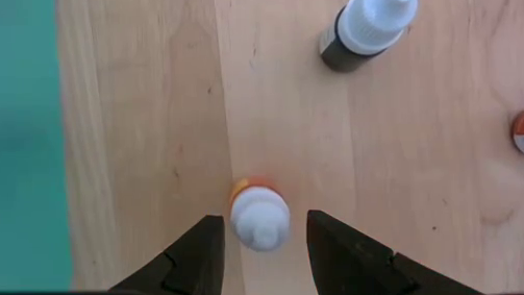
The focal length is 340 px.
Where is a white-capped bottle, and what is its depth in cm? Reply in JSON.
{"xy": [374, 18], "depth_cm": 8.7}
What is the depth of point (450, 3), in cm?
12.5
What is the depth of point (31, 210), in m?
0.130
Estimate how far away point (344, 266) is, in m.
0.078
